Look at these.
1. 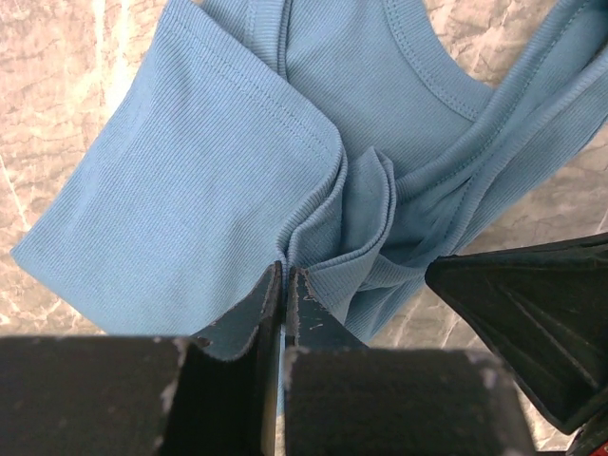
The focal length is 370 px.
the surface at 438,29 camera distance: 7 inches
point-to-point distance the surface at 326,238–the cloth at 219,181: 2 inches
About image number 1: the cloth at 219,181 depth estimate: 7 inches
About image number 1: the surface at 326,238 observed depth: 7 inches
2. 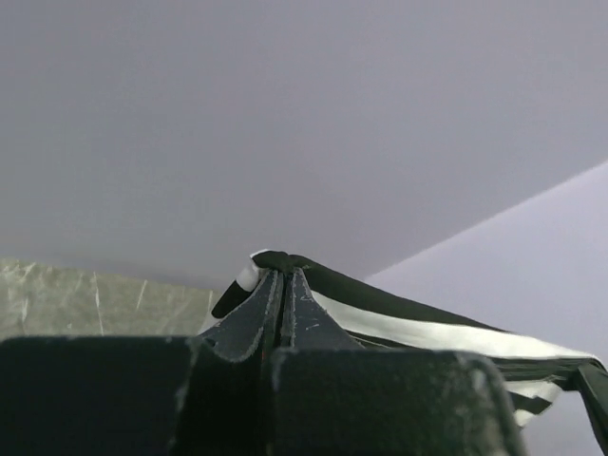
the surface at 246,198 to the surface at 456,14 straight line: 14 inches
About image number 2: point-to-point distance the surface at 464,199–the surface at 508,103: 9 inches
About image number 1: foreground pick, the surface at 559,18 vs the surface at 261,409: The surface at 261,409
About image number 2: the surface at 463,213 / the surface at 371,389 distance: 32 inches
